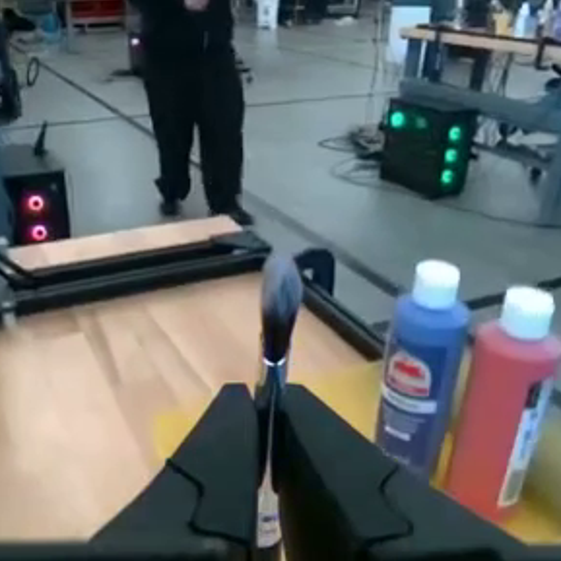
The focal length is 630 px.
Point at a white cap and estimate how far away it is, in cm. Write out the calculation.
Pixel: (528, 309)
Opposite edges: (521, 338), (532, 288)
Size in pixels = √((532 − 521)² + (338 − 288)²) = 51 px
Real size ≈ 3.1 cm
Depth = focal length × real size / size in pixels = 630 × 3.1 / 51 = 38.3 cm
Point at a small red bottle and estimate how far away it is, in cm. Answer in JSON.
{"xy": [515, 352], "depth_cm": 37.1}
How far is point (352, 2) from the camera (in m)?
6.140
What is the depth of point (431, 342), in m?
0.405
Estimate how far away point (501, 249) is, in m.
2.928
